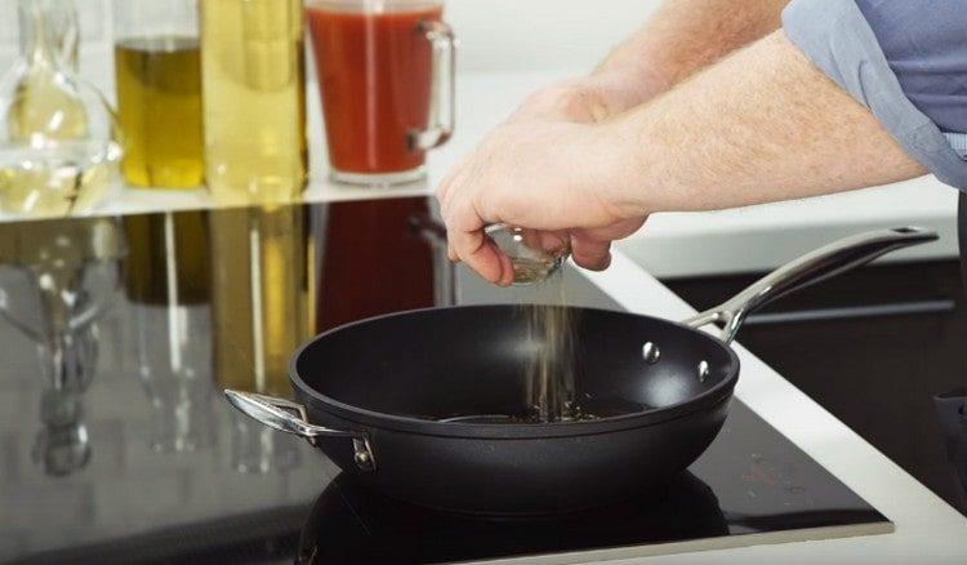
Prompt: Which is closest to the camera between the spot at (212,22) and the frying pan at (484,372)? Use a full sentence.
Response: Of the spot at (212,22) and the frying pan at (484,372), the shallower in depth is the frying pan at (484,372).

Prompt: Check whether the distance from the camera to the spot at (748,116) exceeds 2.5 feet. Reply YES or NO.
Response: YES.

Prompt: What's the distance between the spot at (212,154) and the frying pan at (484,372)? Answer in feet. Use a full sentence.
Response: The frying pan at (484,372) lies at a distance from the spot at (212,154) of about 2.0 feet.

